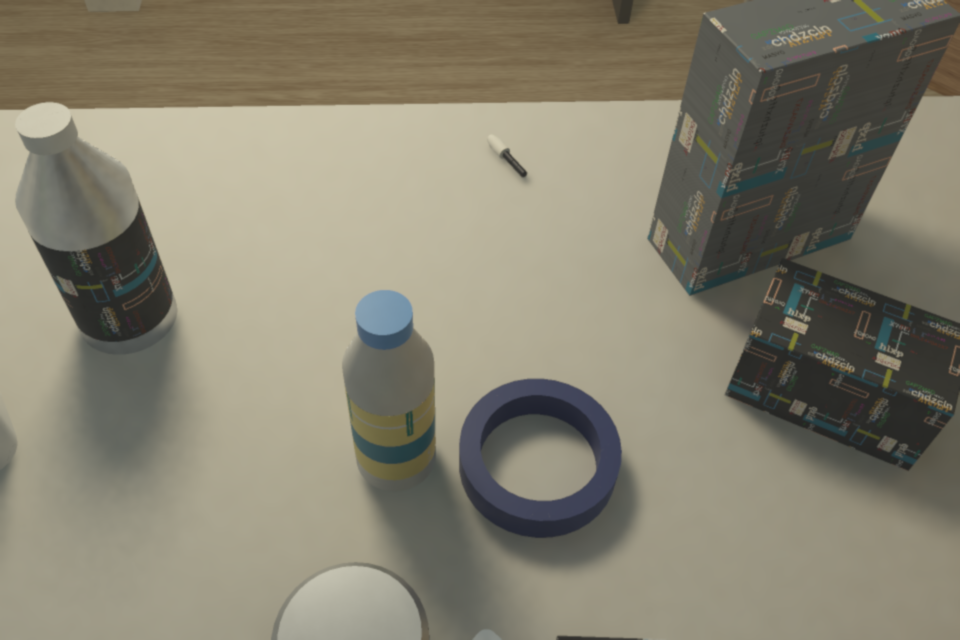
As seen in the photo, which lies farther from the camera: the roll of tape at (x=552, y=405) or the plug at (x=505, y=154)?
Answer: plug
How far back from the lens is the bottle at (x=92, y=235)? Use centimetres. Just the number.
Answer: 56.3
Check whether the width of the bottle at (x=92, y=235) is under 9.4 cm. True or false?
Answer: True.
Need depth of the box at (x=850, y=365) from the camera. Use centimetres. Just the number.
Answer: 57.8
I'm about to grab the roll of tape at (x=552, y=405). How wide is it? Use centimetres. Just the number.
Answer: 10.1
